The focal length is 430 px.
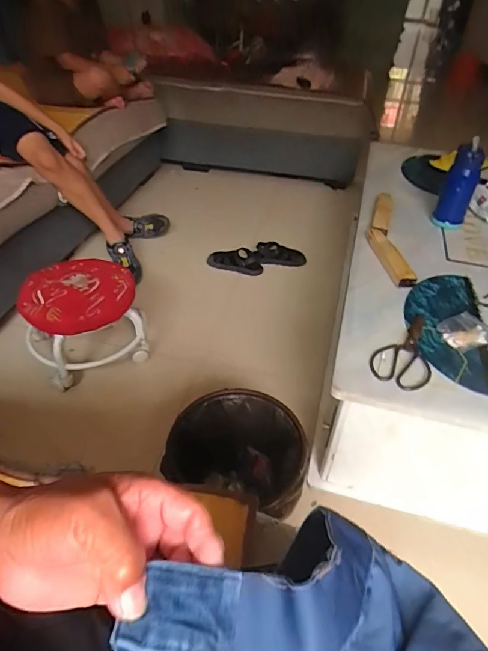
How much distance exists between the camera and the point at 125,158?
71.61 inches

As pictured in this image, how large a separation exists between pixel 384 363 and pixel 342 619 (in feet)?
1.734

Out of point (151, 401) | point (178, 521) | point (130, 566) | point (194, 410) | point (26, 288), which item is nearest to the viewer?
point (130, 566)

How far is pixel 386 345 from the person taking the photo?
2.531ft

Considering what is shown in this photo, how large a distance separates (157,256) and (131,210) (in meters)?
0.580

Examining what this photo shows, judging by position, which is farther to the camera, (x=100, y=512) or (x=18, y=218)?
(x=18, y=218)

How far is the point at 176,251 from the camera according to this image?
1700 mm

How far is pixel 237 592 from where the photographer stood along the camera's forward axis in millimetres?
257

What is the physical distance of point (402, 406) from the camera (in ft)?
2.291

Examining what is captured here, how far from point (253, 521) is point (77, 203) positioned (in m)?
1.238

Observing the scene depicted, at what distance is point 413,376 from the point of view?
0.721m

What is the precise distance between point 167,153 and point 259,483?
177.4 cm

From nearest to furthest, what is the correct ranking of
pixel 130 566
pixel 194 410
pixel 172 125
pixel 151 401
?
pixel 130 566 → pixel 194 410 → pixel 151 401 → pixel 172 125

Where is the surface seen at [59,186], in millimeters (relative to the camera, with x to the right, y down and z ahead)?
(-575, -436, 1352)

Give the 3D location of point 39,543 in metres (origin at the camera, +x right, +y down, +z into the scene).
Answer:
(-0.116, 0.123, 0.251)

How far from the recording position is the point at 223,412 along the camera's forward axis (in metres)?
0.860

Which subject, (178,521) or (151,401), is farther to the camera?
(151,401)

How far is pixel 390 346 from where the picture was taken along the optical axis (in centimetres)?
77.1

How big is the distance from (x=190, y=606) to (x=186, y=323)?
139.6 centimetres

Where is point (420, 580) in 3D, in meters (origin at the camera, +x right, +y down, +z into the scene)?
(0.144, 0.206, 0.350)

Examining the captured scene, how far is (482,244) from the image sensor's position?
1086 millimetres

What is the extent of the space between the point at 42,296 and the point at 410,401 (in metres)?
0.921

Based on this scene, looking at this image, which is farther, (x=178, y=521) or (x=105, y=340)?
(x=105, y=340)
